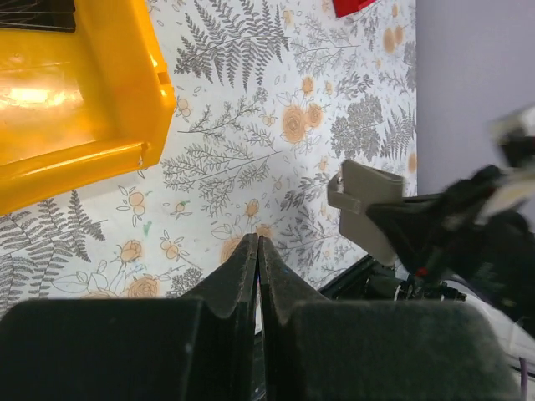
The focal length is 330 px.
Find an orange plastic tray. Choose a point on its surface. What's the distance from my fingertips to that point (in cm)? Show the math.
Where the fingertips would meet: pixel (257, 243), depth ≈ 14.9 cm
Orange plastic tray: pixel (88, 96), depth ≈ 23.9 cm
Forward = object depth - fingertip depth = 23.9 - 14.9 = 9.0 cm
Right of the fingertips ≈ -12.6 cm
Down from the fingertips ≈ -9.7 cm
Total distance = sqrt(forward^2 + right^2 + down^2) = sqrt(9.0^2 + (-12.6)^2 + (-9.7)^2) = 18.3 cm
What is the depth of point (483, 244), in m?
0.229
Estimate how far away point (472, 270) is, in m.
0.235
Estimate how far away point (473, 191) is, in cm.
22.9
